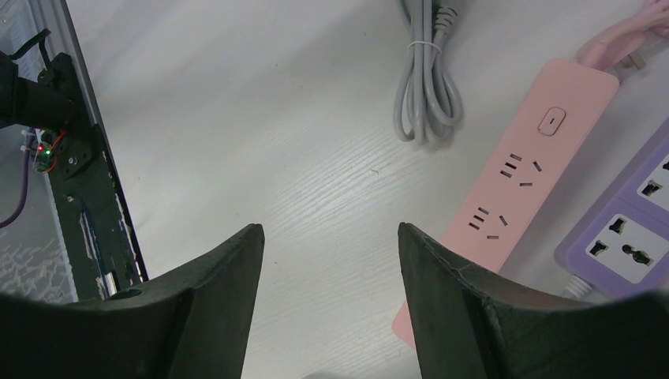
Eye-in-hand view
Best lateral move for the gripper to line up with the pink power strip at column 524, row 181: right.
The pink power strip at column 524, row 181 is offset from the purple strip at column 623, row 229, in the camera's directions, by 0.062 m left, 0.031 m up and 0.007 m forward.
